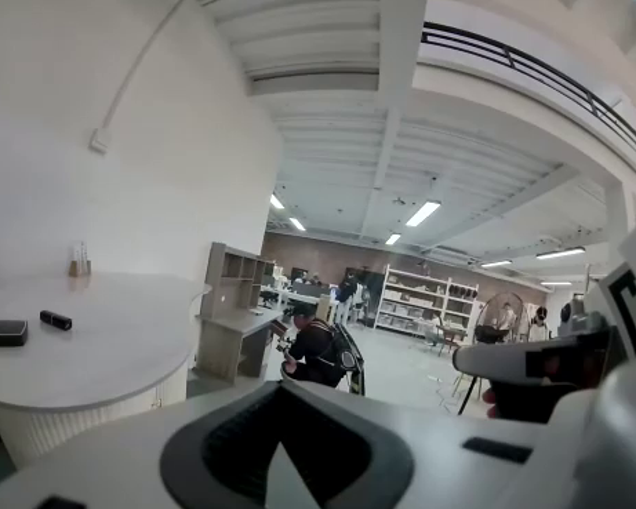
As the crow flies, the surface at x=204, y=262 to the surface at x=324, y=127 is 1.85 m.
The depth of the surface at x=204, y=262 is 1.36 m.
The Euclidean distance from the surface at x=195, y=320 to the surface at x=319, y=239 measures 3.46 m.
